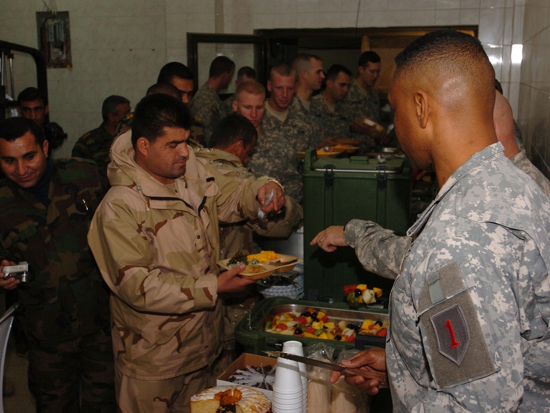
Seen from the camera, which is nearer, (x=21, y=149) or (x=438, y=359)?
(x=438, y=359)

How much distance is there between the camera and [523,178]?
3.90 ft

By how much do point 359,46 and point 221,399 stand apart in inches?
362

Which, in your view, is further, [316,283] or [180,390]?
[316,283]

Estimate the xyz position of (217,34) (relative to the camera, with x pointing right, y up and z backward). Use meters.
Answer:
(-0.65, 1.94, -6.19)

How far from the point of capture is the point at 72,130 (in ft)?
23.6

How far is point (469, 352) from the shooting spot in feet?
3.32

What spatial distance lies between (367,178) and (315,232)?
40 cm

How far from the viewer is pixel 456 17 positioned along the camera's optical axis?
5964 mm

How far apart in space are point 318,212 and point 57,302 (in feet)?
4.65

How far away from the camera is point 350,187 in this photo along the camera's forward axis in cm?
293

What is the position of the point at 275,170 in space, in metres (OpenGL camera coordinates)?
(0.01, 0.30, -4.57)

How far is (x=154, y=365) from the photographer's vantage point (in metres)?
2.30

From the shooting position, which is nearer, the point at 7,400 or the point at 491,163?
the point at 491,163

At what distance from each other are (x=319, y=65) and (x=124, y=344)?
3.95 m

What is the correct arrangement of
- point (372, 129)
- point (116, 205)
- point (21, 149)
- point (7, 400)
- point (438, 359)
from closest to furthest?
point (438, 359)
point (116, 205)
point (21, 149)
point (7, 400)
point (372, 129)

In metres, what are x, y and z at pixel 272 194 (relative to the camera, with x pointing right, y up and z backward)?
(-0.01, 0.06, -2.71)

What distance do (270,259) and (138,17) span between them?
532cm

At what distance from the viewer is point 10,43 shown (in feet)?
17.3

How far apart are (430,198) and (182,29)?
4.08 m

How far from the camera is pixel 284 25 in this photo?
6442 millimetres

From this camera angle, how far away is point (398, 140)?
52.2 inches

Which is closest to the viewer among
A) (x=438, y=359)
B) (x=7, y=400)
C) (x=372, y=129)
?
(x=438, y=359)
